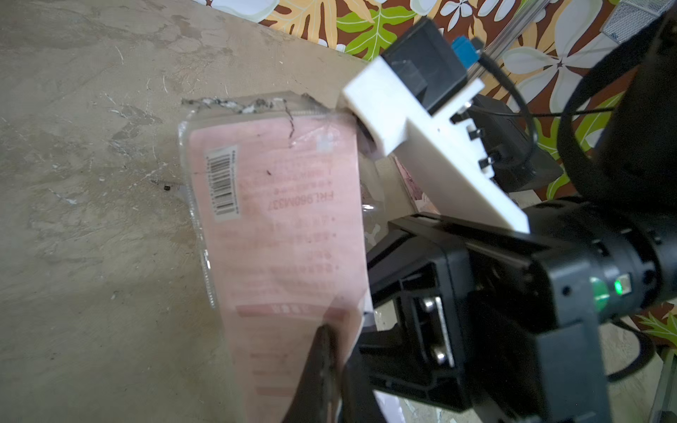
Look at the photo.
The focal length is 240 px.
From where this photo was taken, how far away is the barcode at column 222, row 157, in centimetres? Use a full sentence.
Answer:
From where the picture was taken, the barcode at column 222, row 157 is about 8.5 centimetres away.
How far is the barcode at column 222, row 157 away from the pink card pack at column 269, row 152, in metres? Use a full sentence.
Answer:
The straight-line distance between the barcode at column 222, row 157 and the pink card pack at column 269, row 152 is 0.017 metres.
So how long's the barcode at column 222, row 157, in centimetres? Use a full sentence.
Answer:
The overall length of the barcode at column 222, row 157 works out to 2.4 centimetres.
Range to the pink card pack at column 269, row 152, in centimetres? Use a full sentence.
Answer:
From the viewpoint of this photo, the pink card pack at column 269, row 152 is 8.5 centimetres away.
